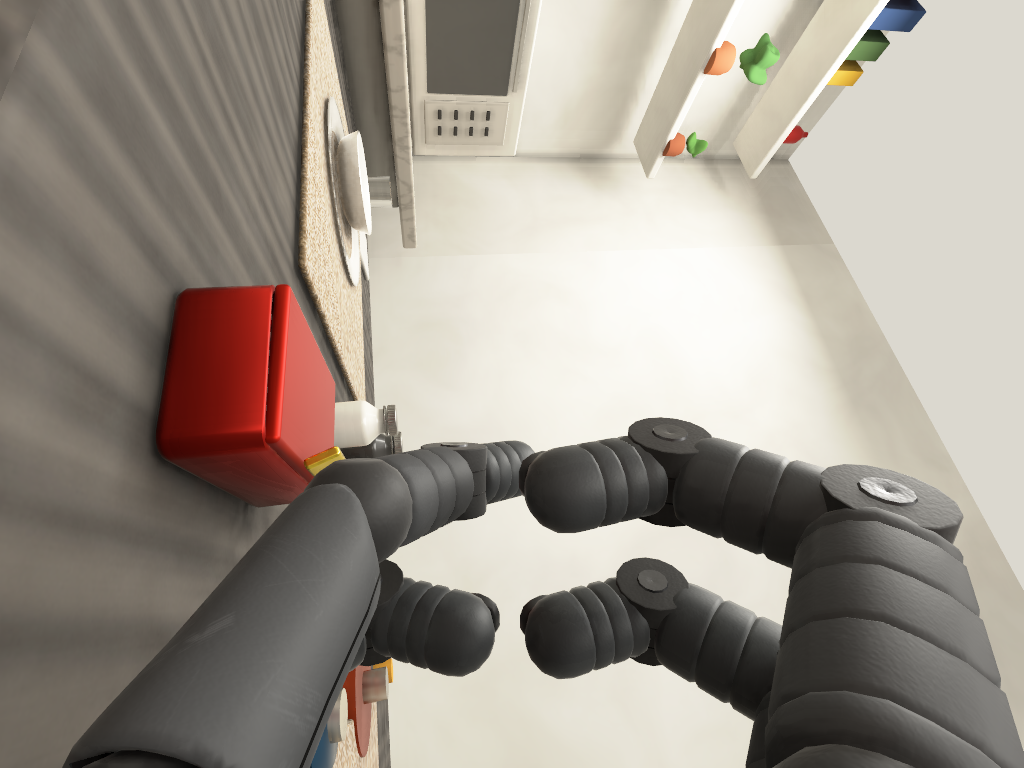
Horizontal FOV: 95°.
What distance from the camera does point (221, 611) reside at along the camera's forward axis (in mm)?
51

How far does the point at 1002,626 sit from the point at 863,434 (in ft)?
2.513

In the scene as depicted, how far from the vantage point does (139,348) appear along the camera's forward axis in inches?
7.81

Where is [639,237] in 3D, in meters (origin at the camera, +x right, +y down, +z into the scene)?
(0.601, -0.691, 2.220)

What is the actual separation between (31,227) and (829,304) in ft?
8.722

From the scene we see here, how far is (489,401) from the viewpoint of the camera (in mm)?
1758

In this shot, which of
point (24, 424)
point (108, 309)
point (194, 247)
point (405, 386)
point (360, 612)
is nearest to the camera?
point (360, 612)

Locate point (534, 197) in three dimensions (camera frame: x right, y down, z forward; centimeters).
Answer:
(10.7, -88.4, 223.2)

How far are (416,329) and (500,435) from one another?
0.537m

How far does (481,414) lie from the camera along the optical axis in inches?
68.17

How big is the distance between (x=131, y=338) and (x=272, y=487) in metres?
0.110

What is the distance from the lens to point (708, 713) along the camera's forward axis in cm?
142.9

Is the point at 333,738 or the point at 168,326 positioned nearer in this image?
the point at 168,326

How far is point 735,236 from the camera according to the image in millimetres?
2314

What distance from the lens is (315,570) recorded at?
0.058 meters

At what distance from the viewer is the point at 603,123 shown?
2.236m

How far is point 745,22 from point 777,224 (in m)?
0.909

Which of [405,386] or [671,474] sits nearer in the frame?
[671,474]

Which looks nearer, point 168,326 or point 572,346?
point 168,326

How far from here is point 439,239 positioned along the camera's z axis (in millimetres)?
2045

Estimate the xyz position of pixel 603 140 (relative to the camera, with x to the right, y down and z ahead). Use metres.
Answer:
(0.452, -1.202, 2.324)

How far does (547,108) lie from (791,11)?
1028 millimetres

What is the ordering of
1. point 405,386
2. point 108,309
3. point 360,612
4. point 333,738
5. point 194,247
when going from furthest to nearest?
point 405,386 → point 333,738 → point 194,247 → point 108,309 → point 360,612
